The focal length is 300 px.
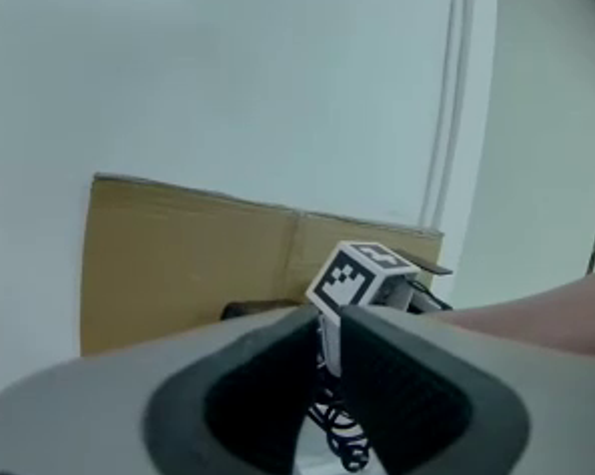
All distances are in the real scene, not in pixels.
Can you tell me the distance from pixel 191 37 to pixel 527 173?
1.282m

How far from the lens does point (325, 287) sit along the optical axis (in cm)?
30.2

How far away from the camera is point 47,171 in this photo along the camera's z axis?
35.2 centimetres

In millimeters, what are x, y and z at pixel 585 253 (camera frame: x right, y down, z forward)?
(1777, 206, 1454)

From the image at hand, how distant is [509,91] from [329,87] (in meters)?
0.887

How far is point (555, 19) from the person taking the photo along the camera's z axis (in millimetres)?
875

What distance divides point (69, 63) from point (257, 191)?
1.089 feet

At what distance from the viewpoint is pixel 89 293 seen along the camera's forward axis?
408 mm

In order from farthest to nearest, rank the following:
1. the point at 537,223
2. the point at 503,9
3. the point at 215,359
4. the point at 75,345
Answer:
the point at 537,223 → the point at 503,9 → the point at 75,345 → the point at 215,359

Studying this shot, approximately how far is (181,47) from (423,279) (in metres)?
0.580

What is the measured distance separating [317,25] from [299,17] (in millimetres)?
34

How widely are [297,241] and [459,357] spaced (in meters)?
0.402

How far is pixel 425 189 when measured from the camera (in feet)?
1.893

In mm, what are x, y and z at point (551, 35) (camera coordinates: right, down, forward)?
(1164, -859, 886)

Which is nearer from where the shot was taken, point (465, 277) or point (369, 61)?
point (369, 61)

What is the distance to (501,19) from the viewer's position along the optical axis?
76.9 centimetres

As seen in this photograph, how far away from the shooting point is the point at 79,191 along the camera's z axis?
1.233 feet

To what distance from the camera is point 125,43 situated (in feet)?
1.106

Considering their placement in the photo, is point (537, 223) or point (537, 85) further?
point (537, 223)

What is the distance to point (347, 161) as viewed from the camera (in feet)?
1.643

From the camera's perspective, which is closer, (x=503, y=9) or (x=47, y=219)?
(x=47, y=219)

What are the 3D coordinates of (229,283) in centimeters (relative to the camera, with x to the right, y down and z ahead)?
(-10.1, 7.0, 45.9)

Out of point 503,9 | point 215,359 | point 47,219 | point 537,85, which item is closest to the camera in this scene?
point 215,359
